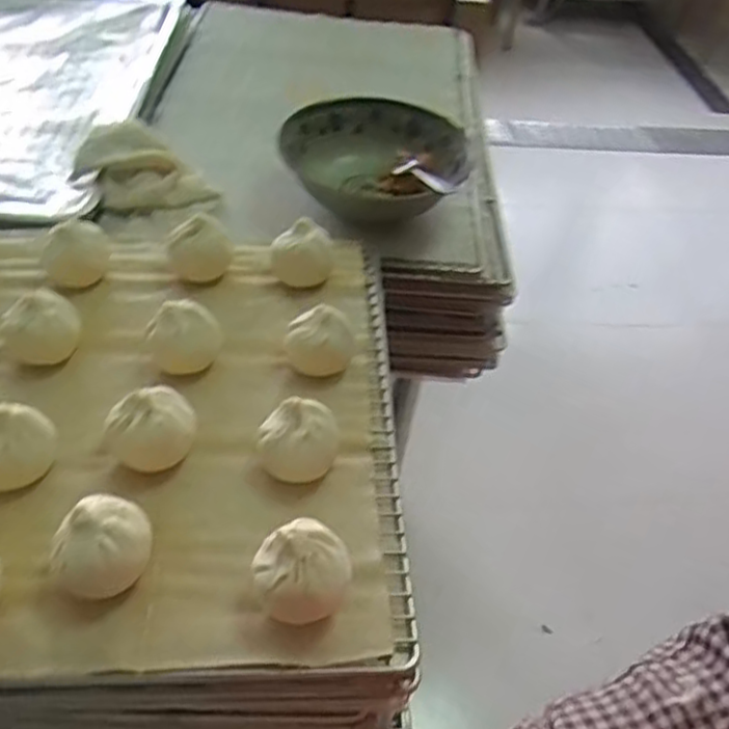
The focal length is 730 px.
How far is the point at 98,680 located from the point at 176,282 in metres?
0.330

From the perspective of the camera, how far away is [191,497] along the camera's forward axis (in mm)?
457

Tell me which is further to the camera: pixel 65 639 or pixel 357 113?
pixel 357 113

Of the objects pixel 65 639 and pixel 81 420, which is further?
pixel 81 420

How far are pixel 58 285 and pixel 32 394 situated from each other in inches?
4.32

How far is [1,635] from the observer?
0.384 m

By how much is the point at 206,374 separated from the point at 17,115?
1.679 ft

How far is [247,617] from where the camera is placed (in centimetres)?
40.3

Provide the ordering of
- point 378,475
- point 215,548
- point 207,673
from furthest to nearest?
point 378,475
point 215,548
point 207,673

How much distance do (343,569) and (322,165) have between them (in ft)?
1.617

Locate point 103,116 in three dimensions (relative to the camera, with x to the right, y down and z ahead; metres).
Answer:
(-0.302, -0.286, 0.839)

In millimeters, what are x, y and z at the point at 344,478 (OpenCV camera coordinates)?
(-13, 75, 479)

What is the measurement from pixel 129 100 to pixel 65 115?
0.077 m

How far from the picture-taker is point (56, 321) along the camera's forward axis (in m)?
0.518

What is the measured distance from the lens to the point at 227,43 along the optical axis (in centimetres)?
101.5

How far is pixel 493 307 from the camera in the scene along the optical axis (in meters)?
0.735

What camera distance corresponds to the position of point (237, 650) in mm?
388

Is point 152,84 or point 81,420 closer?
point 81,420

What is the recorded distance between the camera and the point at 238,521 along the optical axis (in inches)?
17.48

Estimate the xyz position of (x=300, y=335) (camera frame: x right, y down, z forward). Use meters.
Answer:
(-0.046, -0.021, 0.528)

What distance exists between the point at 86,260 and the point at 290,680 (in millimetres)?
375

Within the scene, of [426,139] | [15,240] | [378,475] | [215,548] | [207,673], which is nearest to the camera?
[207,673]

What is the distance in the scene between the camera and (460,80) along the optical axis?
1.014 meters
